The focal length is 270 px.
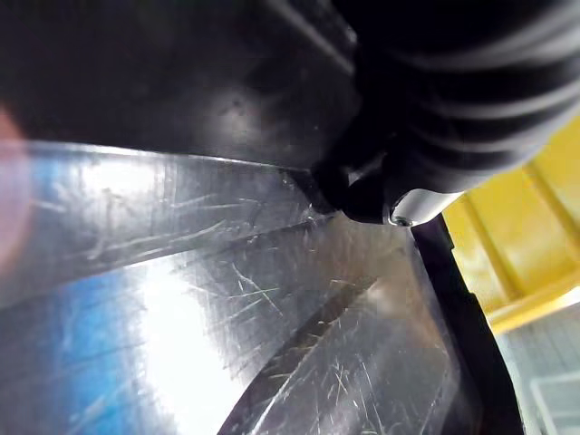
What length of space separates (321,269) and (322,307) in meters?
0.01

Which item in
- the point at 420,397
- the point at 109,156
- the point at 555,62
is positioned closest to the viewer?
the point at 555,62

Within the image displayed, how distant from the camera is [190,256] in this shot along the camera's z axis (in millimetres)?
72

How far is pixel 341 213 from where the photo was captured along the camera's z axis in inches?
4.66

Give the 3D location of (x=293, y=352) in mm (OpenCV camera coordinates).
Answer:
(-1, 42, 91)

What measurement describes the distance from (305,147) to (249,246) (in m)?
0.04

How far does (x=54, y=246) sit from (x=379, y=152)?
0.306 ft

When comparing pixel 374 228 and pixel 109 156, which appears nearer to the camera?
pixel 109 156

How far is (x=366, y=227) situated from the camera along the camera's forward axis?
5.28 inches

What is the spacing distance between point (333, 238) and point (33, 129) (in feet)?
0.32

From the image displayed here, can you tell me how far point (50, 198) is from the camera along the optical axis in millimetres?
53

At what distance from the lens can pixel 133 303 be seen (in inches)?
2.42

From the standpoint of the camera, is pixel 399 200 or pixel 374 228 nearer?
pixel 399 200

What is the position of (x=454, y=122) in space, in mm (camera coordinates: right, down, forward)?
(37, -25, 65)

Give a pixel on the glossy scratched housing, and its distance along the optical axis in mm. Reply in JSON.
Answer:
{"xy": [227, 299], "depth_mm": 76}

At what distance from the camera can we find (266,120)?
7.3 cm

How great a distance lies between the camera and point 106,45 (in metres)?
0.05

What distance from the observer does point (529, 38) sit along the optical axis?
0.04m
